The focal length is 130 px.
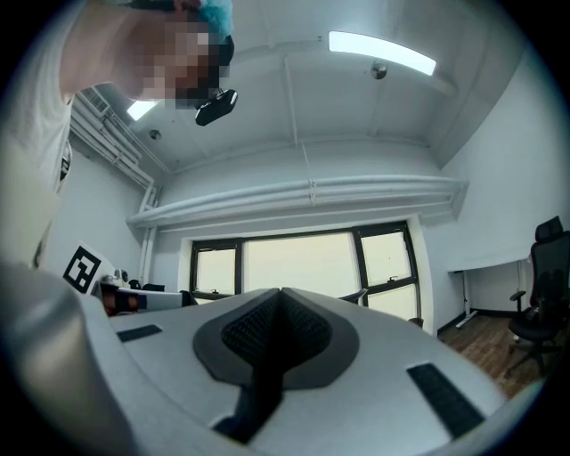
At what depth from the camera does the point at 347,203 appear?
1648 millimetres

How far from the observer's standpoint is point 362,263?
5.245 ft

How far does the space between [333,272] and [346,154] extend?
5.549 feet

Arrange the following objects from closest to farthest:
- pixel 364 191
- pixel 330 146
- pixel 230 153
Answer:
pixel 364 191 → pixel 330 146 → pixel 230 153

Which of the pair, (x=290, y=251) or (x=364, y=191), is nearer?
(x=364, y=191)

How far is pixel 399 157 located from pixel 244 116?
2.452 m

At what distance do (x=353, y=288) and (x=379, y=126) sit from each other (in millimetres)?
2553

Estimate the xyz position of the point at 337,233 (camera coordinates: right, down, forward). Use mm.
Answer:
(743, 116, 1844)

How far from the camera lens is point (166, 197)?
2004 mm

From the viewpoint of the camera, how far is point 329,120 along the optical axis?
1.681 m

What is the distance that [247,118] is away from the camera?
1.604 metres

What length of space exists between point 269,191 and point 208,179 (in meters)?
1.364

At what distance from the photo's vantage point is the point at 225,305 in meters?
0.075

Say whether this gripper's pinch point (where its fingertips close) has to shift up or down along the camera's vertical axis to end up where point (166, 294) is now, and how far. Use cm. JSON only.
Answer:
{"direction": "down", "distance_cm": 4.1}

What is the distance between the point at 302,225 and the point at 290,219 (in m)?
0.167

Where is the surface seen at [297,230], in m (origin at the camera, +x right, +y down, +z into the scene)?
(0.145, 0.059, 1.726)

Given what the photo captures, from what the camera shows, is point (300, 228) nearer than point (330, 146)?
Yes

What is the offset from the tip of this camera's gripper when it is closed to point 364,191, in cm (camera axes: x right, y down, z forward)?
(86.6, -42.1, 121.7)

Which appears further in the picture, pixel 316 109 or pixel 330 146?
pixel 330 146

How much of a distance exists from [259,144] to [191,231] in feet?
5.831

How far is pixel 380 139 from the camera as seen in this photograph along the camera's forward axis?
1.752 m

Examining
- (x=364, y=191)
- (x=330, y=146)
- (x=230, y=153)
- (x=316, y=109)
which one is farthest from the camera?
(x=230, y=153)

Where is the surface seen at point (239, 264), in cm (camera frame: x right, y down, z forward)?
(-66.8, 55.1, 183.5)

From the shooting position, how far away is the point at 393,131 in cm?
167.7

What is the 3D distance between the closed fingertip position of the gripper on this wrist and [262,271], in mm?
1851

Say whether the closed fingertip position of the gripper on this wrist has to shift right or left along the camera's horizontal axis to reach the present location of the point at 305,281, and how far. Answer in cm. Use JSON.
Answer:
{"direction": "right", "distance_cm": 26.3}

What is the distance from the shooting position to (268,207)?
1.564 metres
